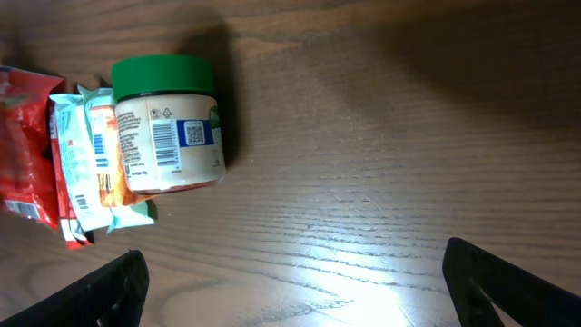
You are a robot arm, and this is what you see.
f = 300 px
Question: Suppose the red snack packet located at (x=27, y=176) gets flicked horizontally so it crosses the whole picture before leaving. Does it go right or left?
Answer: right

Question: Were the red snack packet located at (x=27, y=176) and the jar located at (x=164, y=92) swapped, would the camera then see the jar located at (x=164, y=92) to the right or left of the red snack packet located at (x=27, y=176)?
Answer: left

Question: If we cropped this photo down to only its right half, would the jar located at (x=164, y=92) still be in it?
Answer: no

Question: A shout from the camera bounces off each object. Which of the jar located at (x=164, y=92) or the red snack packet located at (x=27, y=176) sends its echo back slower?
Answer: the red snack packet

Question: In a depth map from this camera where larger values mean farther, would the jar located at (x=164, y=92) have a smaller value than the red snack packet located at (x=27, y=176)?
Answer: yes

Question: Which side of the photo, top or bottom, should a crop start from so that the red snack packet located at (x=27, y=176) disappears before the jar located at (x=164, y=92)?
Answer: bottom

